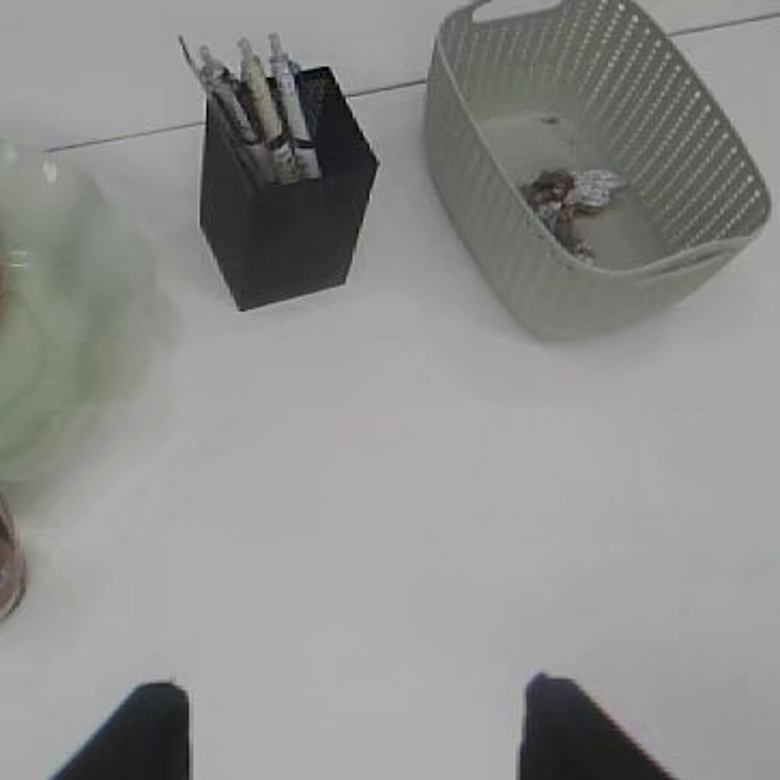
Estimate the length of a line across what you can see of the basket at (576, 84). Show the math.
True span ≈ 16.8 cm
Edges: (455, 222), (696, 78)
Apparent span = √((696 − 455)² + (222 − 78)²) = 281 px
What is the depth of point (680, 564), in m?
0.61
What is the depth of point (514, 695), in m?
0.56
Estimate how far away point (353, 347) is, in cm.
63.4
